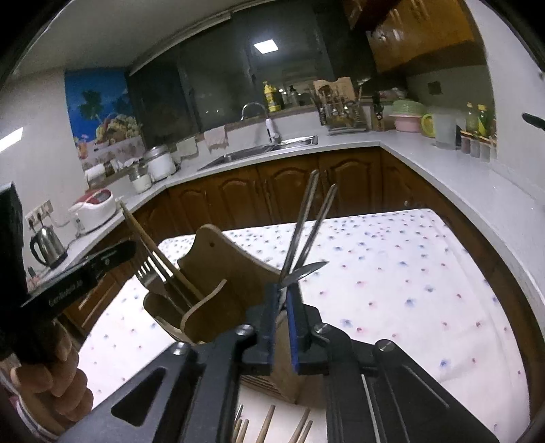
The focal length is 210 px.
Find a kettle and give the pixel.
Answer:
(47,245)

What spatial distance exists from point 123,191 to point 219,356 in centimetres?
194.1

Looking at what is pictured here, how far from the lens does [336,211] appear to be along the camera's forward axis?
4.036 feet

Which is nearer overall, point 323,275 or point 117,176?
point 323,275

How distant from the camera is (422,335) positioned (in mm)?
192

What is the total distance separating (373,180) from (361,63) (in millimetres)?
1109

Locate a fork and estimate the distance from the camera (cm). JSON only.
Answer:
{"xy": [149, 273], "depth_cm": 18.1}

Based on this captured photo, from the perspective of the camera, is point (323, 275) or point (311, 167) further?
point (311, 167)

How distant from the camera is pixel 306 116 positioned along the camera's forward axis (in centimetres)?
140.8

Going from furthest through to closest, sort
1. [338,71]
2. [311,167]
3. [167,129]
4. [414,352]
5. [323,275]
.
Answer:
[167,129] → [338,71] → [311,167] → [323,275] → [414,352]

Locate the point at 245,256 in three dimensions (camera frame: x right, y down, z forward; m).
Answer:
(-0.024, 0.017, 0.158)

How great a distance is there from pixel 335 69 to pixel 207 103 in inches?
46.62

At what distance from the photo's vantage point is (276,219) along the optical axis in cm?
133.8

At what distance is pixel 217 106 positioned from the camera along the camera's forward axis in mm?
1625

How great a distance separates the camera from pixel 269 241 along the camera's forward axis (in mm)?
465

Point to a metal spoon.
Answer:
(308, 269)

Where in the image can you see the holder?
[211,292]

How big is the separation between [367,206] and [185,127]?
1.815 metres

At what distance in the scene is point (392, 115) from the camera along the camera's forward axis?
3.648 ft

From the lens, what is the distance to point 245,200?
4.273ft

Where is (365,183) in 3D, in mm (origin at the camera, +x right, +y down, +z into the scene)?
(502, -289, 1099)
